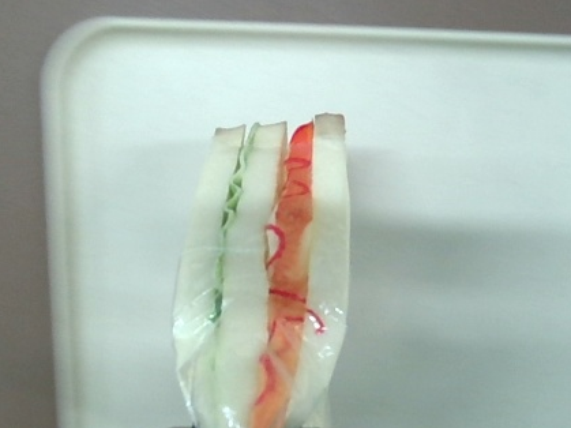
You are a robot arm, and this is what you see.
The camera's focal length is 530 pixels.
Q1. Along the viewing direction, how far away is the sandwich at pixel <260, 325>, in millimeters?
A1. around 124 mm

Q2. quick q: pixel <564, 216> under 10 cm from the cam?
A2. no

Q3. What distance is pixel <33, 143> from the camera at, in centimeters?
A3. around 26.9 cm

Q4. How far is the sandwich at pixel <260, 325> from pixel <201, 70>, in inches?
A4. around 6.5 in

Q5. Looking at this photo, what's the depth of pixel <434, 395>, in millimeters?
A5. around 275 mm

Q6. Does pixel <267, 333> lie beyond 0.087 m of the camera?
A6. yes

